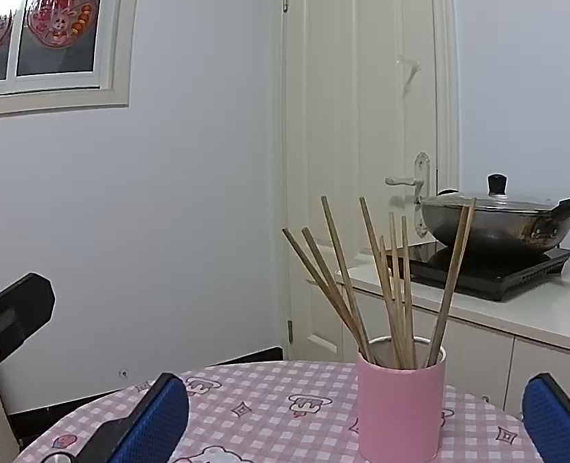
Q1. From the camera's point of view, is the point at 368,201 or the point at 241,376 farther away?
A1. The point at 368,201

Q2. From the camera's point of view, is the point at 431,78 or the point at 81,9 farther away?
A2. The point at 81,9

Q3. From the camera's point of view, is the point at 273,142 or the point at 152,117 farther away?
A3. The point at 273,142

Q4. Depth estimate for the point at 147,229, please. Give it in feet.
A4. 5.5 ft

Q5. What is the direct line distance between the point at 241,376 and the point at 147,229? Give it in feet.
A5. 4.1 ft

